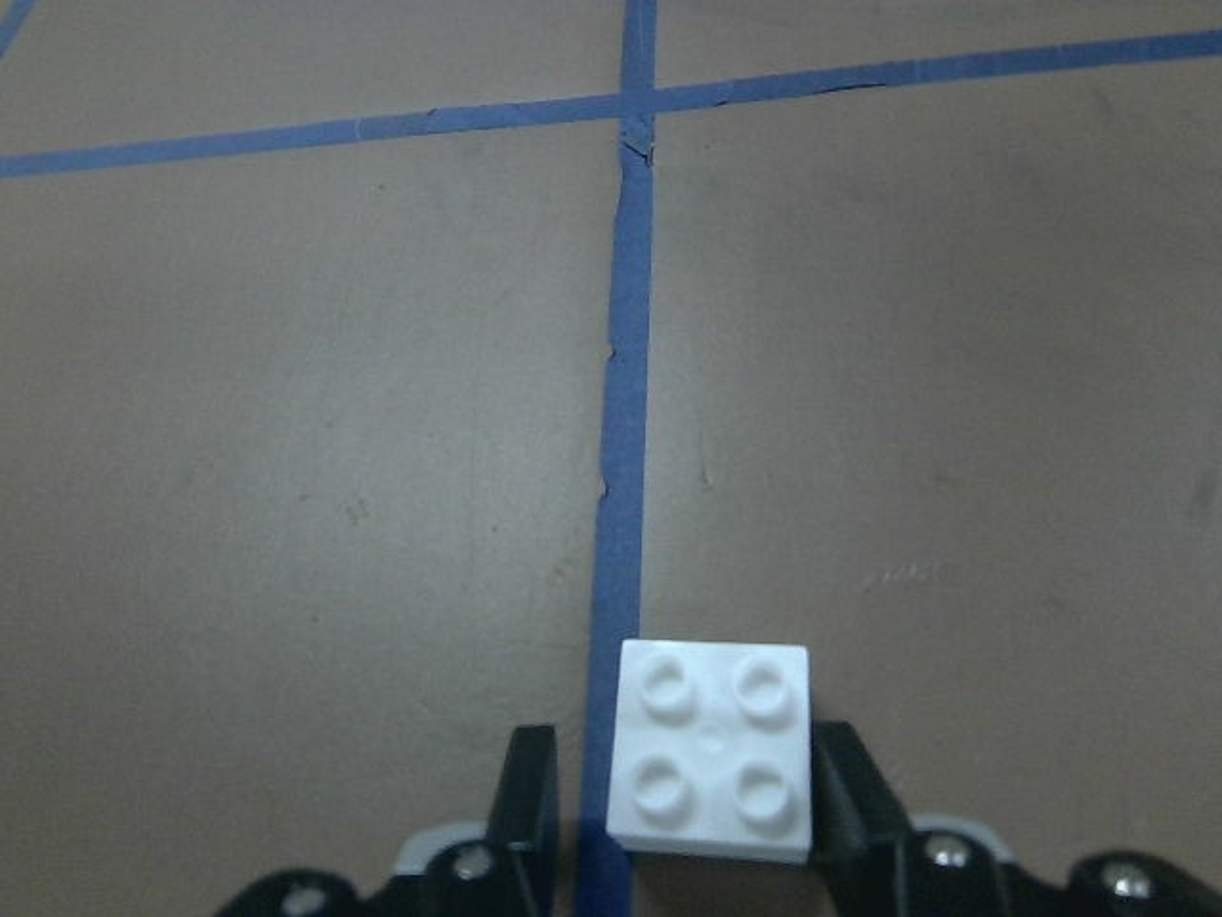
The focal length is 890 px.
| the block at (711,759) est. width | 3.1cm |
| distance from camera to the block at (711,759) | 14.1cm |
